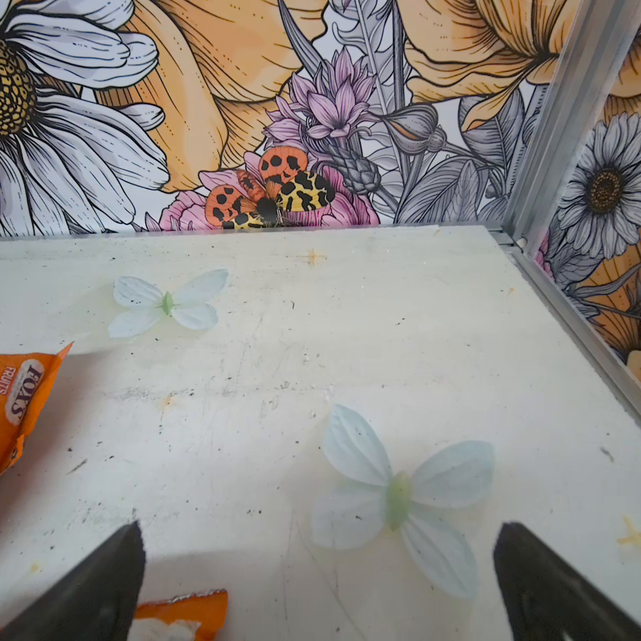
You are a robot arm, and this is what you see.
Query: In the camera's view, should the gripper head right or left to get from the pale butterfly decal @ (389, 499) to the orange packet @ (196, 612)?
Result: Left
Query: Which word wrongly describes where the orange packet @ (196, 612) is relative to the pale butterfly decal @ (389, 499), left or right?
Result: Right
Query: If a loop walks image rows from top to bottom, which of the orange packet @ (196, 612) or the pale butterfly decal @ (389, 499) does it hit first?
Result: The pale butterfly decal
